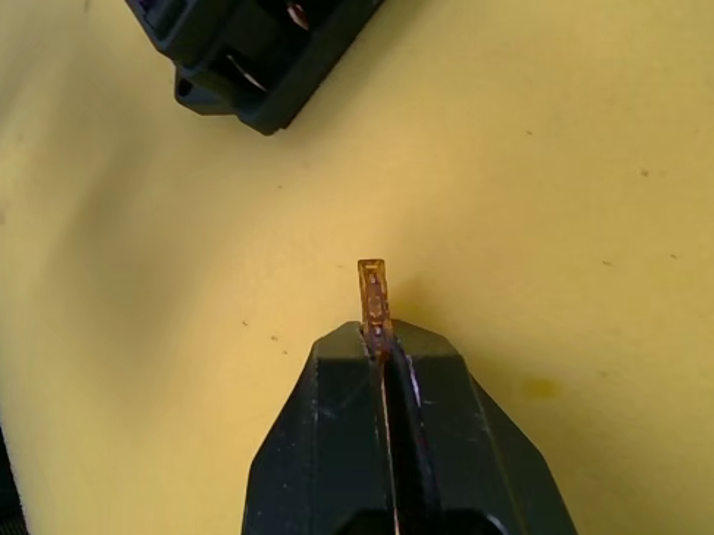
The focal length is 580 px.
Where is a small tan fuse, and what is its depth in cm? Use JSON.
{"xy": [371, 293], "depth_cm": 9.9}
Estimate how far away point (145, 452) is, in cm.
14.6
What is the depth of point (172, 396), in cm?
14.1
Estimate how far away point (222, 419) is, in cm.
12.9
